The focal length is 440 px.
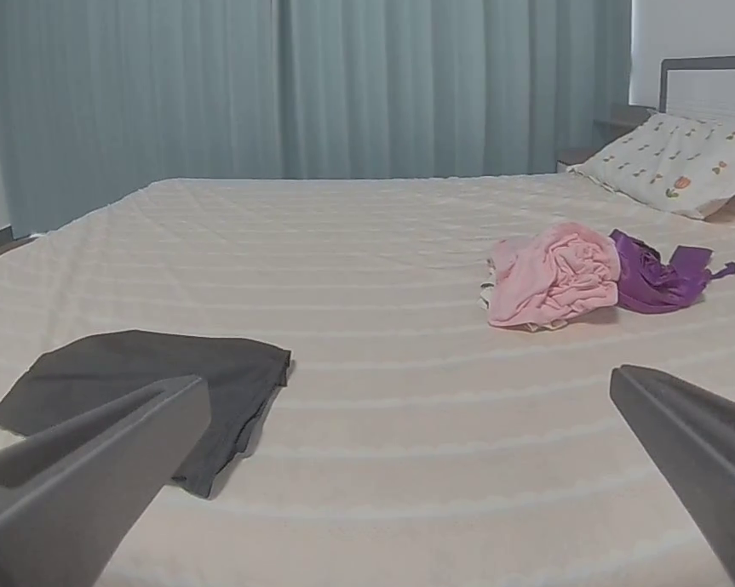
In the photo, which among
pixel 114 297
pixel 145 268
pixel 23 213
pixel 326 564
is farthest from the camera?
pixel 23 213

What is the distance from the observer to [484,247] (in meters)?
0.93

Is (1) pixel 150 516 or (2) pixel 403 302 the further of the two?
(2) pixel 403 302

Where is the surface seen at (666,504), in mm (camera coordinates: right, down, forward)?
(261, 209, 353)

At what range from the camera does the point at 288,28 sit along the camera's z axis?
164.3cm

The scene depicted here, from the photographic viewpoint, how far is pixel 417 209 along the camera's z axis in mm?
1220

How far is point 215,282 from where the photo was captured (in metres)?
0.83

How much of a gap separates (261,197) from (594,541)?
1289mm

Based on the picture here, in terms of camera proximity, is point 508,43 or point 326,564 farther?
point 508,43

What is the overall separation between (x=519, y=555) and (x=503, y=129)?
1.77 m

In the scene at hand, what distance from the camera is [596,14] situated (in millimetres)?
1520

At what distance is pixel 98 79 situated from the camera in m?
1.80

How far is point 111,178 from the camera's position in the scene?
2.02 meters

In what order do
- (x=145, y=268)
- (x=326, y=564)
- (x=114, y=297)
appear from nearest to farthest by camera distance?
(x=326, y=564)
(x=114, y=297)
(x=145, y=268)

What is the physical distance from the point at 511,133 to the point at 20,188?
8.636ft

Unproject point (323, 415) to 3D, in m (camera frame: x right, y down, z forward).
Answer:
(-0.050, 0.139, 0.515)

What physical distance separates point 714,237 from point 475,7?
4.377 ft

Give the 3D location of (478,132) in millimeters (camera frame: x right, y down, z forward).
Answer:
(484, -683, 1790)

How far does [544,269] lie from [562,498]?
370 millimetres

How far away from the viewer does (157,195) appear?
57.09 inches

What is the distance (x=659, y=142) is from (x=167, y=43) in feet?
6.80

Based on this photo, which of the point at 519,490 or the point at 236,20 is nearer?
the point at 519,490

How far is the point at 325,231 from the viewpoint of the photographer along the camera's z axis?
107.9 centimetres
